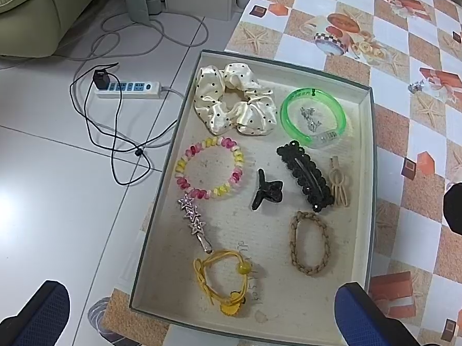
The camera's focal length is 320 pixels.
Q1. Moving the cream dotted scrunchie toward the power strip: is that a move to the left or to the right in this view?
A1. Left.

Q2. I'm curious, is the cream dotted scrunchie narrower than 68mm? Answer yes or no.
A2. No.

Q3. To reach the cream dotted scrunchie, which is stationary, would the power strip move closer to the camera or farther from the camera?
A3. Closer.

